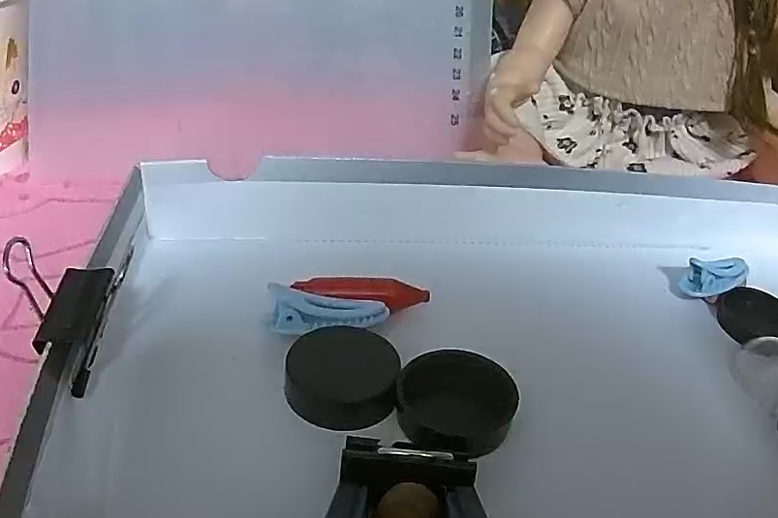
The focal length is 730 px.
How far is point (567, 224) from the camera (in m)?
0.28
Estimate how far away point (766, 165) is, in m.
0.33
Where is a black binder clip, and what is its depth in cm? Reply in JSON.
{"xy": [72, 323], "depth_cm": 17.7}
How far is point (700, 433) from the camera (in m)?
0.21
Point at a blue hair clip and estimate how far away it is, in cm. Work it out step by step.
Location: (297, 310)
Opposite edges: (275, 308), (373, 325)
Size in the image = √((373 − 275)² + (325 − 308)²) = 99 px
Physical size ≈ 3.1 cm
Depth = focal length × physical size ÷ size in the image = 730 × 3.1 ÷ 99 = 22.9 cm
